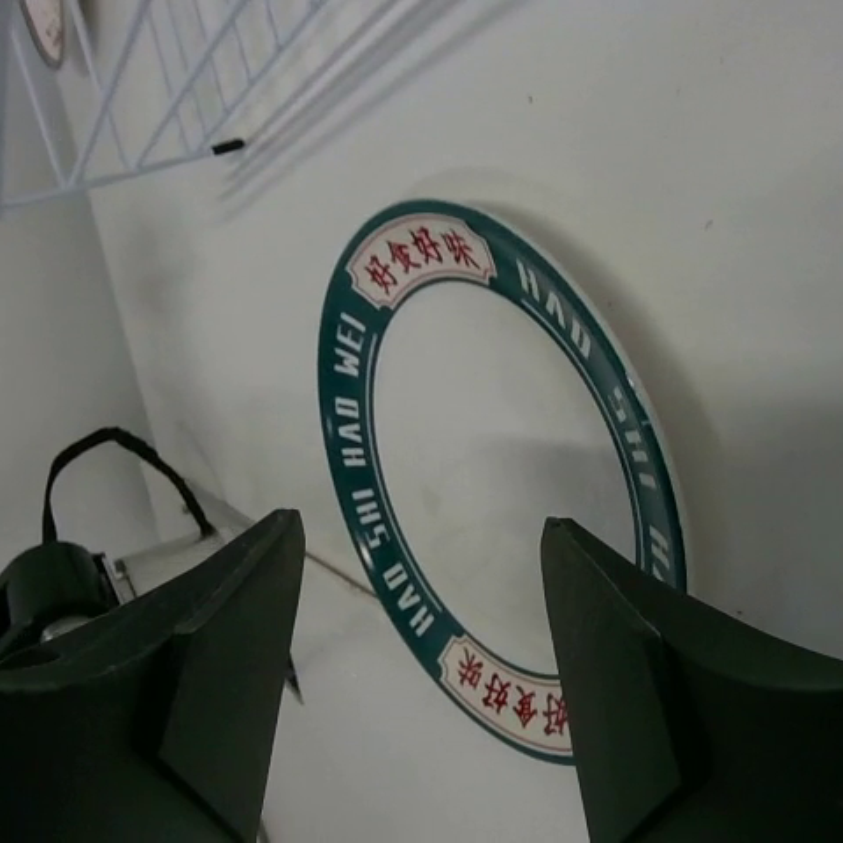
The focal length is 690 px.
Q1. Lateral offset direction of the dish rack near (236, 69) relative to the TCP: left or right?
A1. That's left.

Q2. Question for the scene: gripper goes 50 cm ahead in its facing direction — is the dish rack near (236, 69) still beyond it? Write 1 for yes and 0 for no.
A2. 0

